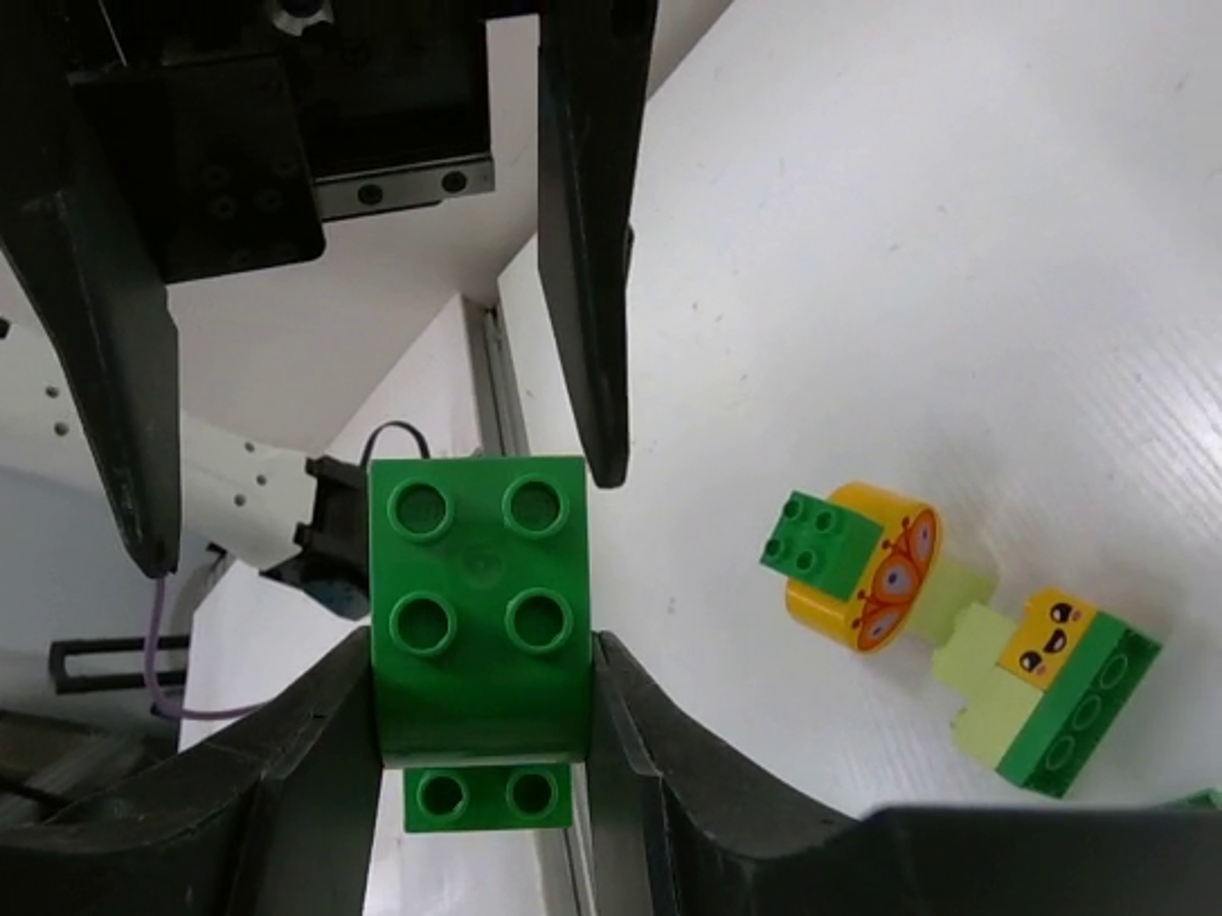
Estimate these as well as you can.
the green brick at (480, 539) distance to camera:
12.8 cm
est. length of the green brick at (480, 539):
4.4 cm
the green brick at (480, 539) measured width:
3.1 cm
